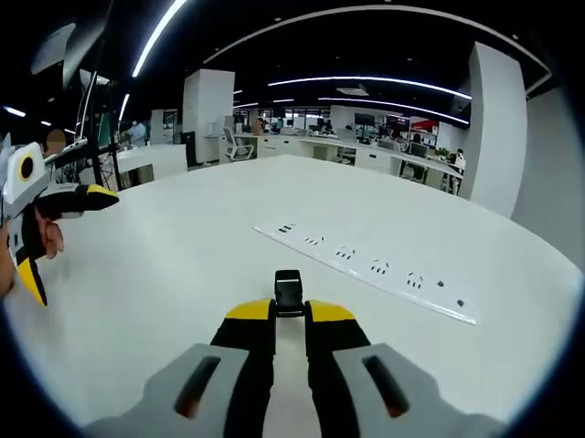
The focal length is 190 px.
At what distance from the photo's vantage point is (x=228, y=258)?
0.613ft

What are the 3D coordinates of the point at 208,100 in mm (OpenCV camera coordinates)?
(-1948, -2747, 3611)

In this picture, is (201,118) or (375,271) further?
(201,118)

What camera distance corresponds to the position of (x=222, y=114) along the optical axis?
3.981m

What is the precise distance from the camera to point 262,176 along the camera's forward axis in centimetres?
48.9

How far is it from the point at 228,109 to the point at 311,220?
4.893m

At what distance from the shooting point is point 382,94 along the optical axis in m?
4.086

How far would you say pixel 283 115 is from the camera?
4.666 m

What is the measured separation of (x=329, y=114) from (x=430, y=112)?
293.8 cm

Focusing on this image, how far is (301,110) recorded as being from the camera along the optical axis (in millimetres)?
4585

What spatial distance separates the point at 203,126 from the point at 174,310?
4.666 meters

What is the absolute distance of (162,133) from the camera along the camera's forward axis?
13.565 ft

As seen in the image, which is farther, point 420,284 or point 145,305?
point 420,284

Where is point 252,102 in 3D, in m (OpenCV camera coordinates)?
(-1.149, -3.388, 4.864)

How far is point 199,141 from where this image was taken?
3826 millimetres

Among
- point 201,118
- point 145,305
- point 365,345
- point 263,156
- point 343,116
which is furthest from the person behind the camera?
point 343,116

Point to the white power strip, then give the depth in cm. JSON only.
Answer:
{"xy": [366, 270], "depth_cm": 17.8}

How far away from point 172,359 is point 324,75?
511.7 centimetres
